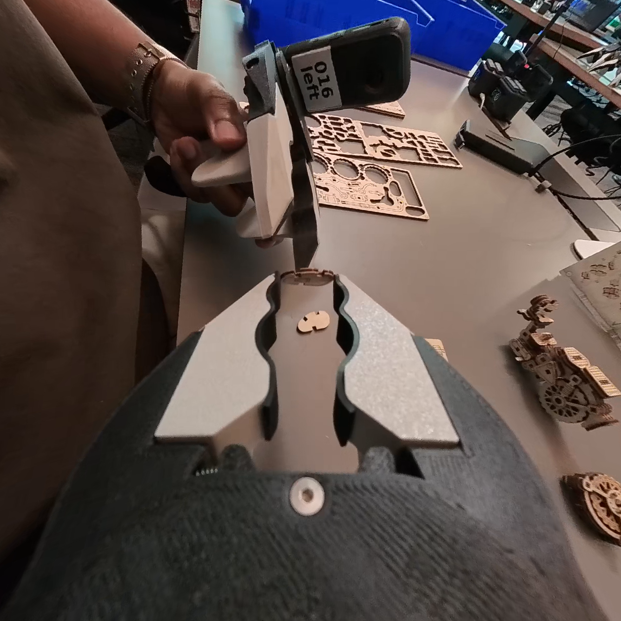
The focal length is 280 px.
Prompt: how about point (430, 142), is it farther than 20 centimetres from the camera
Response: Yes

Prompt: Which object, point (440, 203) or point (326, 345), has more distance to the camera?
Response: Between point (440, 203) and point (326, 345), the one lying at greater depth is point (440, 203).

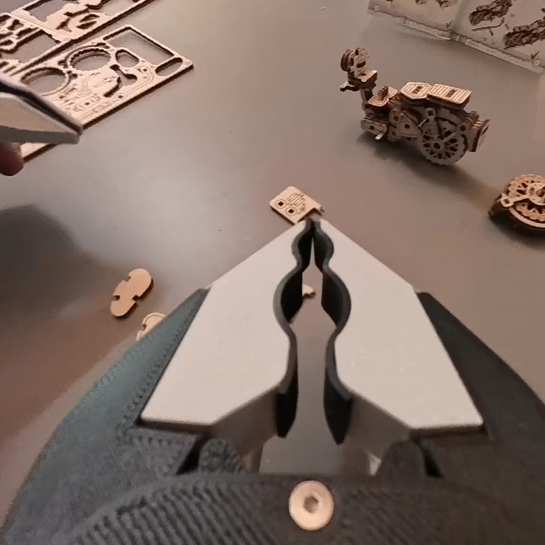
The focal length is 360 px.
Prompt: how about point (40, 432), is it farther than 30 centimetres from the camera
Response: No

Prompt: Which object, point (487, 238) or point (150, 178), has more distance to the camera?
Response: Between point (487, 238) and point (150, 178), the one lying at greater depth is point (150, 178).

